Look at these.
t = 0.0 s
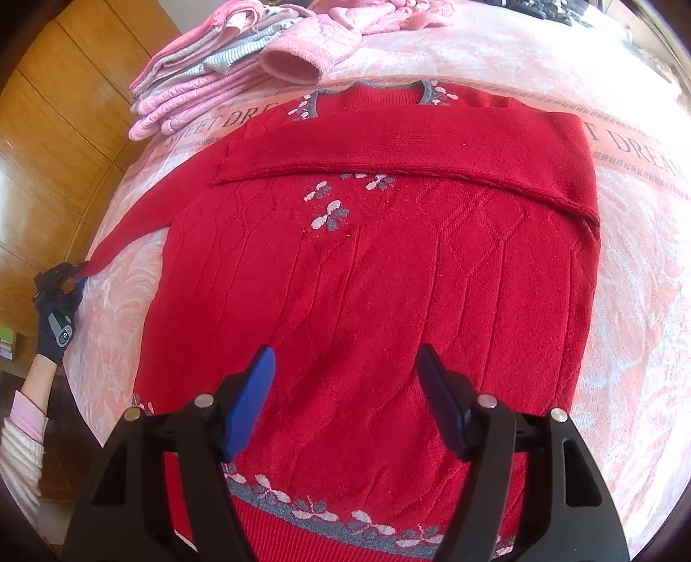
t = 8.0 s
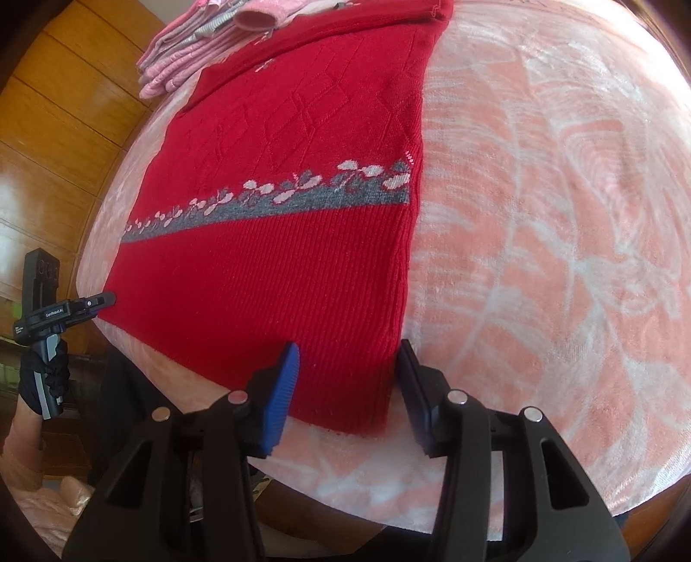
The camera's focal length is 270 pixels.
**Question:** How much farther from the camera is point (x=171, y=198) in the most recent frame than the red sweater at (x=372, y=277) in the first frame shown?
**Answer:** 5.1 cm

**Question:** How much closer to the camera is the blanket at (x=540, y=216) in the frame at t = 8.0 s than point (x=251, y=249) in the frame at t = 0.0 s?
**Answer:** 12.0 cm

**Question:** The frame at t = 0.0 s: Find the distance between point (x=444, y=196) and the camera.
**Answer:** 18.8 cm

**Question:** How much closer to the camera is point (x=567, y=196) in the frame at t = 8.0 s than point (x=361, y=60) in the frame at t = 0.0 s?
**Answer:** 23.1 cm

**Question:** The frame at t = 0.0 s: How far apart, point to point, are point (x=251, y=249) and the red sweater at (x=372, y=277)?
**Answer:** 11.2 cm

